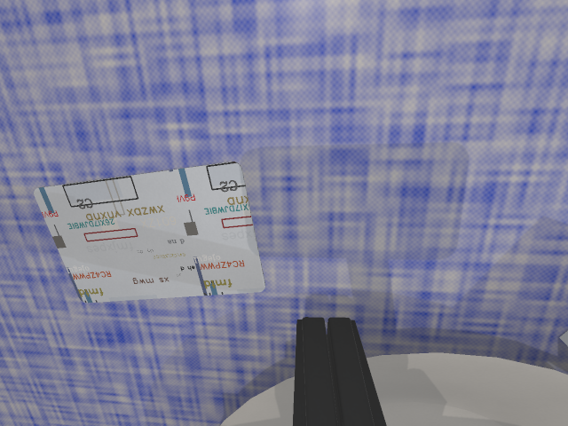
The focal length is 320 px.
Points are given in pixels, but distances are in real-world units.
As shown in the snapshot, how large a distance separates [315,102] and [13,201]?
12.7 cm

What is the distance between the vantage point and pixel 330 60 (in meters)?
0.10

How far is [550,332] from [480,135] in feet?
0.27

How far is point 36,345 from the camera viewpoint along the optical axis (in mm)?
157

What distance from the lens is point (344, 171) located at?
4.26 inches

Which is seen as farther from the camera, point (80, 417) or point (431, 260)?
point (80, 417)

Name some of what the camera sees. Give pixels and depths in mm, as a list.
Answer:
- card [156,234]: 125 mm

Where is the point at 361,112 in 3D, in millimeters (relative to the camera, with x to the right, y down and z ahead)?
(25, -32, 101)

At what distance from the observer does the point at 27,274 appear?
0.14 m

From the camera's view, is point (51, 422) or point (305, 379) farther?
point (51, 422)

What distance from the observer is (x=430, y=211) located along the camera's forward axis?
0.11 metres

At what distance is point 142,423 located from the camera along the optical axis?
0.17 m

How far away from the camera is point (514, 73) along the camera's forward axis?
0.09m

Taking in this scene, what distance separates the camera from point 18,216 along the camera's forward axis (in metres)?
0.13

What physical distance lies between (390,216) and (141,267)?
101 mm

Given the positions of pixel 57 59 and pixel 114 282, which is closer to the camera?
pixel 57 59

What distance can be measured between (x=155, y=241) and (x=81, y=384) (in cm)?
10.1

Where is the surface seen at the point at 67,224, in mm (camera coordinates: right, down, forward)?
(-88, 5, 128)
